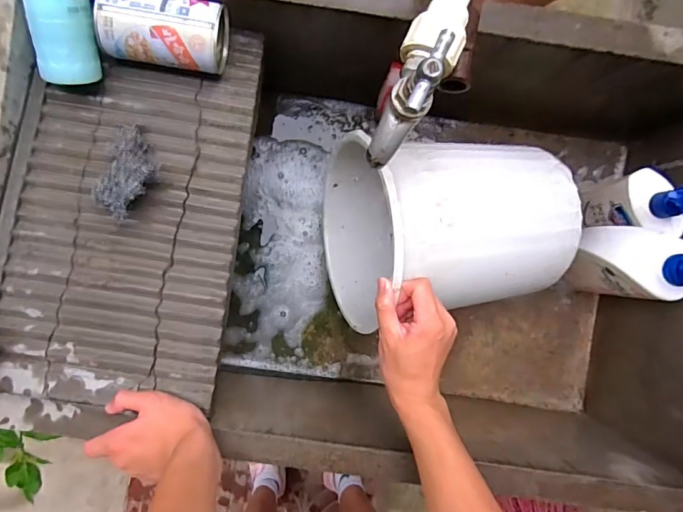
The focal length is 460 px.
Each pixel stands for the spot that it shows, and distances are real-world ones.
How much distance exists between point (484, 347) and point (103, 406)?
525mm

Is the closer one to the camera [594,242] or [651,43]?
[651,43]

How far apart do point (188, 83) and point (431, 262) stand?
32.8cm

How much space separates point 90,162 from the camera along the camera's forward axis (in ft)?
1.568

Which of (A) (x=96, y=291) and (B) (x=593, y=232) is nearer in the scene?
(A) (x=96, y=291)

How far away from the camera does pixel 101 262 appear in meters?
0.463

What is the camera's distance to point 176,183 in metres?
0.481

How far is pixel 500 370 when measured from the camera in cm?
70.6

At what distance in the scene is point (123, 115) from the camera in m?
0.485

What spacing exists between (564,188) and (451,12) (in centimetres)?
27.7

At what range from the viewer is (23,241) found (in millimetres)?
455

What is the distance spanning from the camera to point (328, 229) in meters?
0.641

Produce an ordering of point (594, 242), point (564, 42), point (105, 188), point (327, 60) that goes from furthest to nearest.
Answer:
1. point (327, 60)
2. point (594, 242)
3. point (564, 42)
4. point (105, 188)

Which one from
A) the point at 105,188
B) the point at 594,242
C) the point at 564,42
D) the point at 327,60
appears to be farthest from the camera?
the point at 327,60

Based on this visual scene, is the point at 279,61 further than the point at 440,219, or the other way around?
the point at 279,61

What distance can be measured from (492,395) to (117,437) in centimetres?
52.8

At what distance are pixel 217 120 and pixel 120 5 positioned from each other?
13.8cm

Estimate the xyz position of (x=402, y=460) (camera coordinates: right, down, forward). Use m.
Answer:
(0.062, 0.211, 0.470)

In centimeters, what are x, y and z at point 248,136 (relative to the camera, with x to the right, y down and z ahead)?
(-10.4, -13.3, 50.6)

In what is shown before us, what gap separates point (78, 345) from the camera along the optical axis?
0.453 m

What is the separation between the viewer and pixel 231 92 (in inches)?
20.04

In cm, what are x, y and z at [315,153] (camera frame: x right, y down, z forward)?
(-4.0, -15.1, 68.0)

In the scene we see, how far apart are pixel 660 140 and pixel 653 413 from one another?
36.7cm
